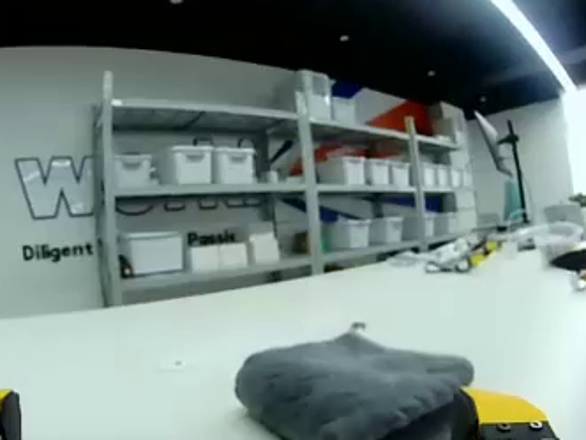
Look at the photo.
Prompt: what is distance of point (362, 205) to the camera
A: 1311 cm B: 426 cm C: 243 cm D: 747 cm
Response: B

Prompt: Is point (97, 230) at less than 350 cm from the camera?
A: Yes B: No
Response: A

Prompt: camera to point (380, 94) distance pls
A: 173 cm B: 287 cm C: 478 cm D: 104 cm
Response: C

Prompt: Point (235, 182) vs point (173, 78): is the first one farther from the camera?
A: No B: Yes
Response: A

